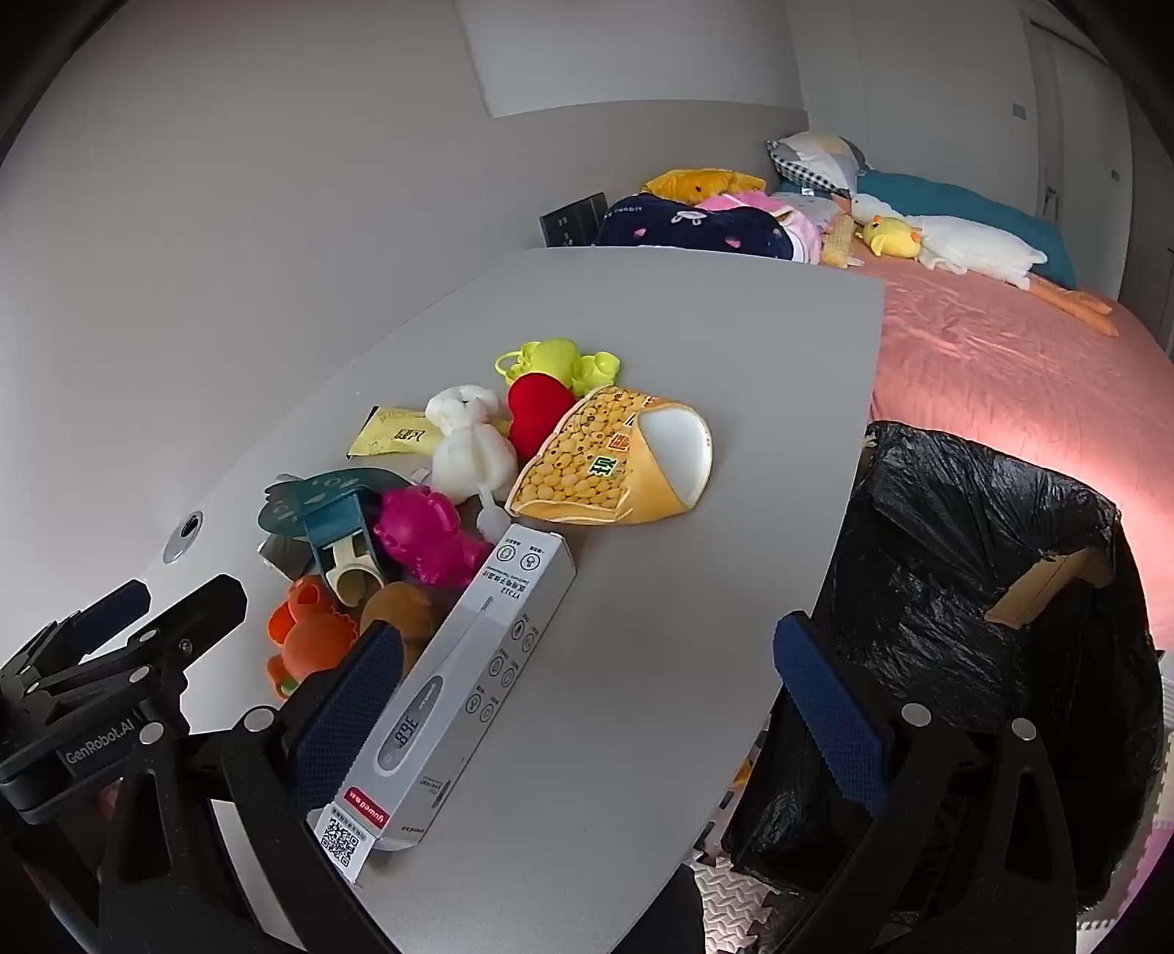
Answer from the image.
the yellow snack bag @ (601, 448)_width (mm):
86
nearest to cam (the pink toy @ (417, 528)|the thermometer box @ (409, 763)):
thermometer box
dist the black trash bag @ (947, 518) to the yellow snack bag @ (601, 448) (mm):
359
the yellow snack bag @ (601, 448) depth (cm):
22.9
